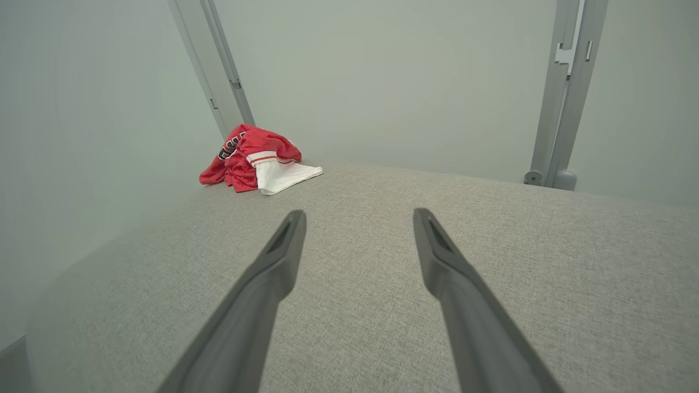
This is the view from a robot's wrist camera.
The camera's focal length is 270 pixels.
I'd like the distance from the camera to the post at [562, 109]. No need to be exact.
538 mm

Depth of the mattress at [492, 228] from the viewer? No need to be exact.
281 mm

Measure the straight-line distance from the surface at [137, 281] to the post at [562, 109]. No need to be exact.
781 mm

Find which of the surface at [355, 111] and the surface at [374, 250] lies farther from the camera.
the surface at [355, 111]

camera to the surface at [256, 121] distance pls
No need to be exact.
1085 mm

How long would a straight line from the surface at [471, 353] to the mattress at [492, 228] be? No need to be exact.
252 mm

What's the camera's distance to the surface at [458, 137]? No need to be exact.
677 mm

